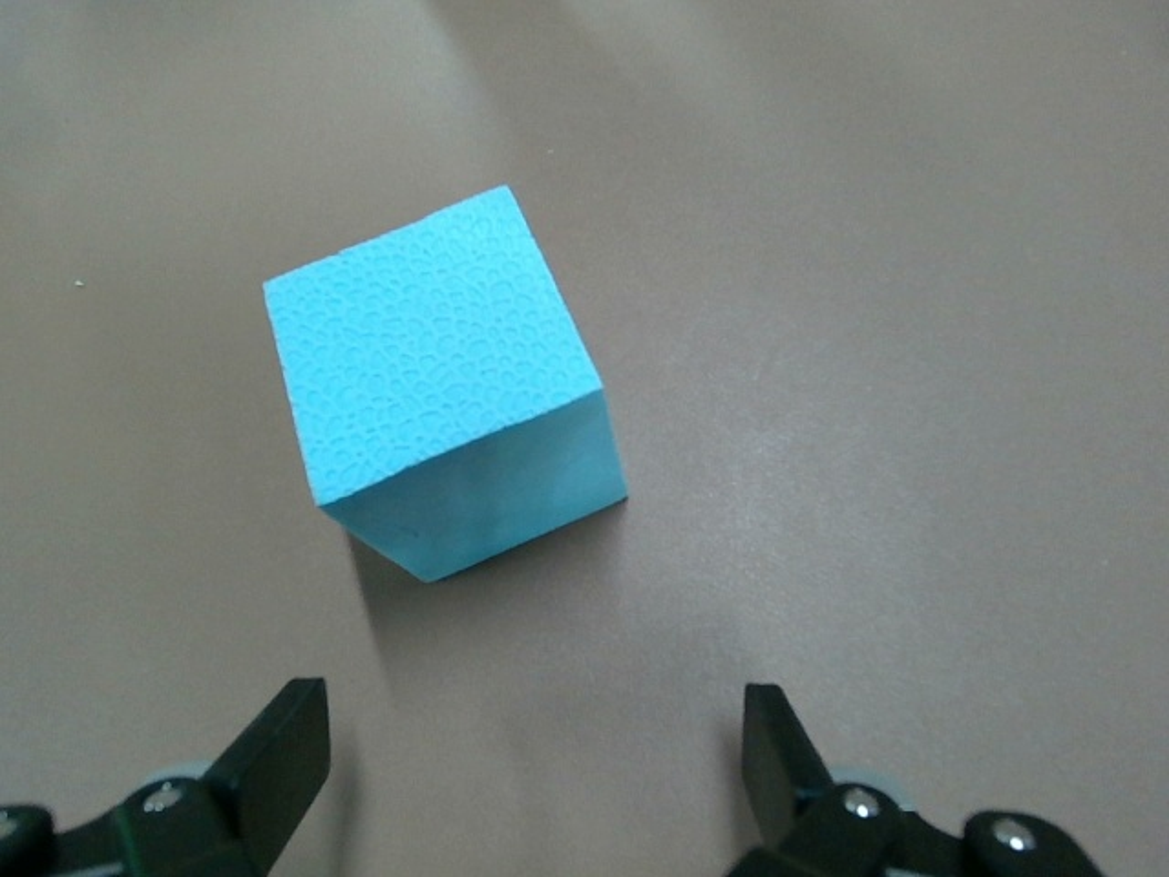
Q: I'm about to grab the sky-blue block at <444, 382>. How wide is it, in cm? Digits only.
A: 6.0
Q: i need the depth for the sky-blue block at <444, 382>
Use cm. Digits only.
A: 14.4
